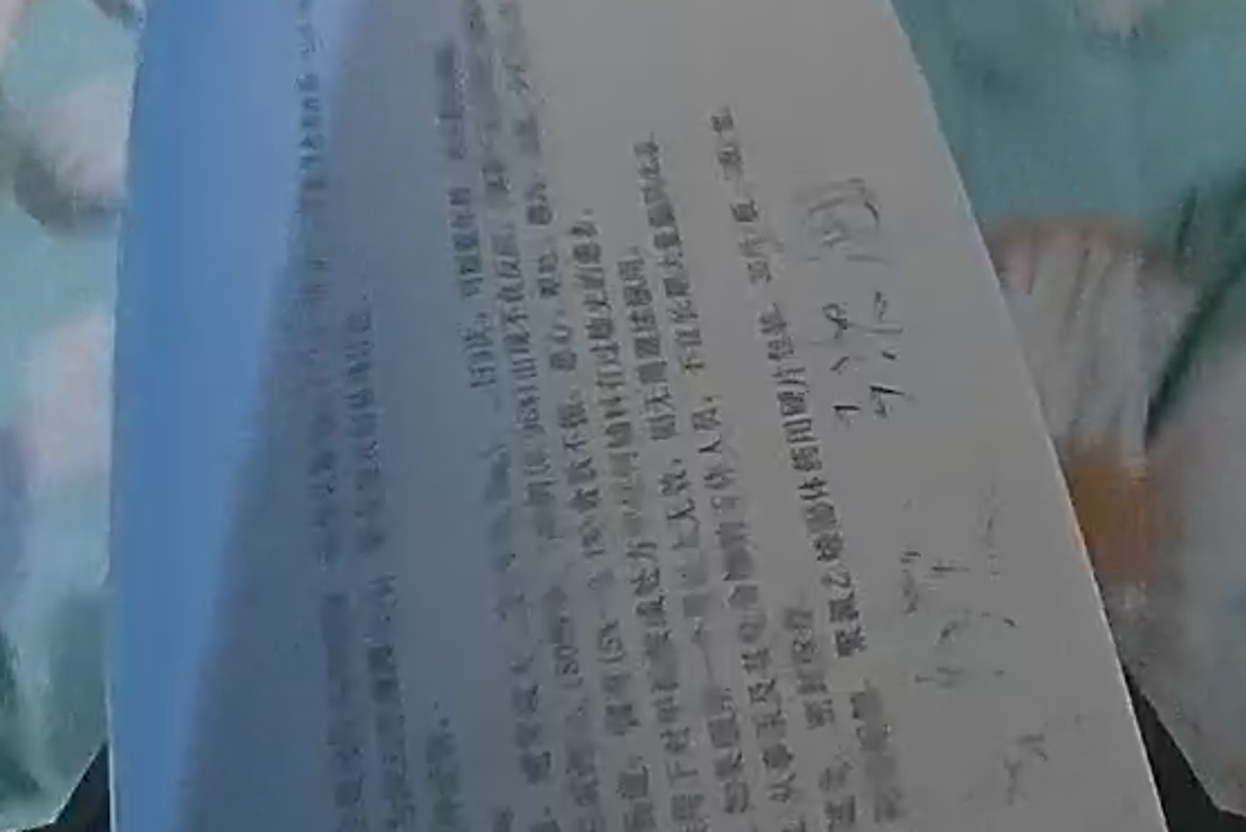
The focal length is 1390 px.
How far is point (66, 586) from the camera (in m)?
0.155
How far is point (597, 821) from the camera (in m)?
0.087
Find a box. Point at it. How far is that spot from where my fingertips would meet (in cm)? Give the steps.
Where the fingertips would meet: at (653, 767), depth: about 12.9 cm
Box: at (590, 431), depth: about 9.9 cm
Forward = object depth - fingertip depth = 9.9 - 12.9 = -3.0 cm
Right of the fingertips: about -0.5 cm
Down from the fingertips: about -3.3 cm
Distance = sqrt(forward^2 + right^2 + down^2) = sqrt((-3.0)^2 + (-0.5)^2 + (-3.3)^2) = 4.5 cm
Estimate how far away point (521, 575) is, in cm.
9.5
